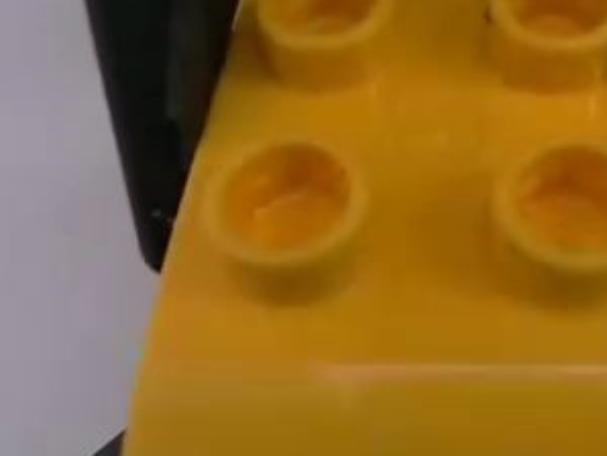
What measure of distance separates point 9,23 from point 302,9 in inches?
4.27

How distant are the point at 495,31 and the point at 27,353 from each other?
8.7 cm

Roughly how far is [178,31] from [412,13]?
0.018 metres

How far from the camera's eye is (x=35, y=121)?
0.464ft

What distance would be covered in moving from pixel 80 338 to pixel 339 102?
0.073 metres

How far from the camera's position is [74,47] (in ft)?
0.490

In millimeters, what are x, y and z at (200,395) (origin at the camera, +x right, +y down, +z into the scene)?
(-6, 10, 50)

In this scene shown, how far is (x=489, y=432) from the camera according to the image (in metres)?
0.045

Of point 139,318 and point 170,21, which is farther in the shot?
point 139,318

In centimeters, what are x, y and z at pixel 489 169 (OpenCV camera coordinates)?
(1.3, -0.4, 5.3)

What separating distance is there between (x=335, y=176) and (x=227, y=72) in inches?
0.58

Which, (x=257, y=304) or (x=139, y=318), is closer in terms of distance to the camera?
(x=257, y=304)

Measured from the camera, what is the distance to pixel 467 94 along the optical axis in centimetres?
5.6

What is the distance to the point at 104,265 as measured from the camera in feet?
0.409

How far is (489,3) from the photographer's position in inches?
2.26

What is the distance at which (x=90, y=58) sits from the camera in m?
0.148

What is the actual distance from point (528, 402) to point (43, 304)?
0.092 metres

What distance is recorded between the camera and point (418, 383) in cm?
4.7

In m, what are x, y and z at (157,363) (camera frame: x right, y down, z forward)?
(-0.008, 0.008, 0.051)

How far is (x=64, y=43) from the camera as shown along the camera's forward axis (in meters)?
0.151
